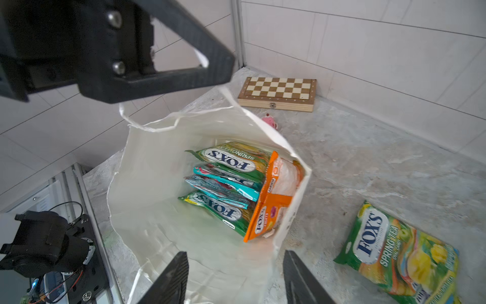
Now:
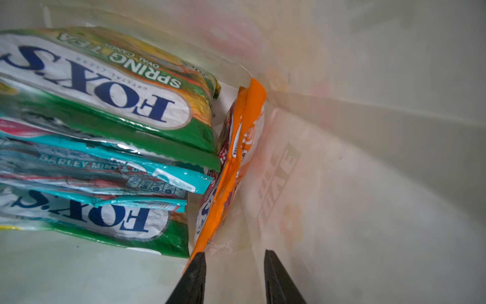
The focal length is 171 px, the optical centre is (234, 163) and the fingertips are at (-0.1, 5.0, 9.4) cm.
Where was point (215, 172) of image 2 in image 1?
[260, 189]
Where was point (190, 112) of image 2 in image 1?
[255, 167]
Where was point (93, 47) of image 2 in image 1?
[228, 149]
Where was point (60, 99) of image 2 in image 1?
[218, 163]
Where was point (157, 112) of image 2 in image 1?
[243, 167]
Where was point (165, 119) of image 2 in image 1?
[245, 169]
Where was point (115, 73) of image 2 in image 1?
[232, 156]
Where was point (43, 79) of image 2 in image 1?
[215, 158]
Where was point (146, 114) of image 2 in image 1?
[239, 167]
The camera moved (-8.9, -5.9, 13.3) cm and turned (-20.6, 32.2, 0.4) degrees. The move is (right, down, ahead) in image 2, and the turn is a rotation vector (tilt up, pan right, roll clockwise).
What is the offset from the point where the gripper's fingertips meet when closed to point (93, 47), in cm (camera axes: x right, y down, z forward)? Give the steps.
Match in image 1: (228, 149)
Lens distortion: small, but non-square pixels can throw off triangulation
Depth ~ 10.6 cm
Right of the camera ~ -8.7 cm
Down from the camera ~ -6.8 cm
From the fingertips = (right, down, depth) - fingertips = (-8.7, -6.8, 10.6) - (-0.1, 5.0, 9.4) = (-8.6, -11.8, 1.2) cm
Between the fingers? no
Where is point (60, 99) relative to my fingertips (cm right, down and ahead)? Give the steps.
Match in image 1: (218, 163)
Lens distortion: small, but non-square pixels can throw off triangulation
Depth ~ 8.6 cm
Right of the camera ~ -8.7 cm
Down from the camera ~ -3.0 cm
From the fingertips = (right, down, depth) - fingertips = (-8.7, -3.0, 8.6) - (-0.1, 5.0, 9.4) = (-8.6, -8.0, -0.8) cm
Between the fingers? no
